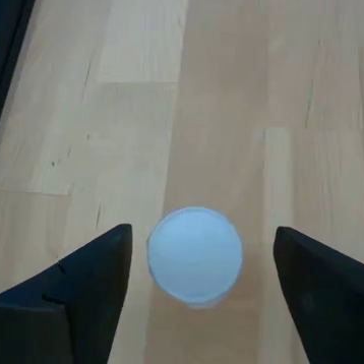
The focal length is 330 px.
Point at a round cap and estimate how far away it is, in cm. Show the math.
Location: (194, 255)
Endpoints: (152, 230), (237, 278)
Size in pixels = sqrt((237 - 152)^2 + (278 - 230)^2) = 98 px
True size: about 2.5 cm
Distance = focal length * true size / size in pixels = 330 * 2.5 / 98 = 8.4 cm
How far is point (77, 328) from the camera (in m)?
0.064
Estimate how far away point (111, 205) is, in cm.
16.1
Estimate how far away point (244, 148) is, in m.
0.162
